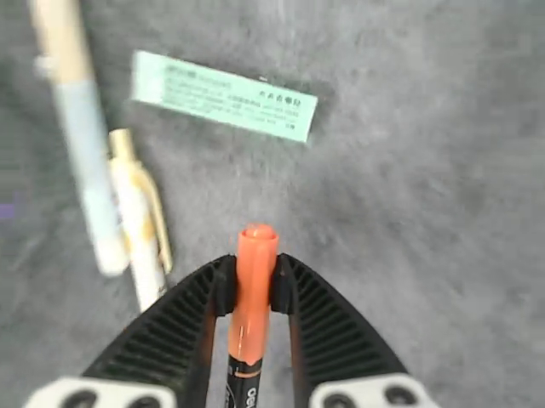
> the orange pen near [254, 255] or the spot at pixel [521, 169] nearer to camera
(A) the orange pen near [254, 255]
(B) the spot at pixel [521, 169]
(A)
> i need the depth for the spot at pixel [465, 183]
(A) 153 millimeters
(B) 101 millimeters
(A)
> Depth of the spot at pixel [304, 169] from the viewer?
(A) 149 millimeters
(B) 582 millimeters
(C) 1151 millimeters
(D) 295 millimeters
(A)
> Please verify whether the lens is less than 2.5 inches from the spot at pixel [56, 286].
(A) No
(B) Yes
(A)
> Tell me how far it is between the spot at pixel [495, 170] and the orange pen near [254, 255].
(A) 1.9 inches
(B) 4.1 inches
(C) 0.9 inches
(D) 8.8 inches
(B)
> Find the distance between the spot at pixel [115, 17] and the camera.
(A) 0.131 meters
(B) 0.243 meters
(A)
